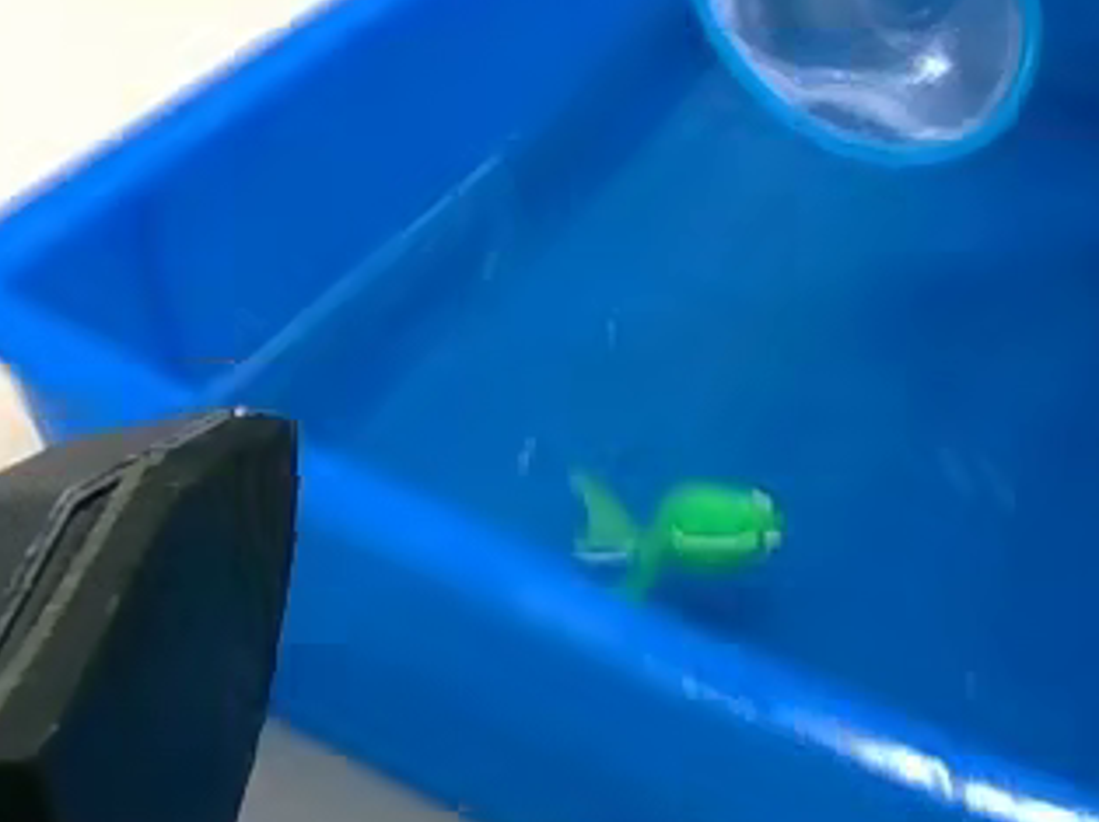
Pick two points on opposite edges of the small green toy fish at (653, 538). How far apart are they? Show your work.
True size ≈ 3.4 cm
Edge pixels: (581, 533), (777, 548)
Size in the image = √((777 - 581)² + (548 - 533)²) = 197 px
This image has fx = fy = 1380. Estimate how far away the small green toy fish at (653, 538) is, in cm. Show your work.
Depth = focal length · true size / size in the image = 1380 · 3.4 / 197 = 23.8 cm
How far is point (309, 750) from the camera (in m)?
0.220
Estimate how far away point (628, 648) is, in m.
0.153
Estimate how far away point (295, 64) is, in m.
0.231
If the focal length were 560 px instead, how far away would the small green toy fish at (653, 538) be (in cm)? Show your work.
Depth = focal length · true size / size in the image = 560 · 3.4 / 197 = 9.7 cm
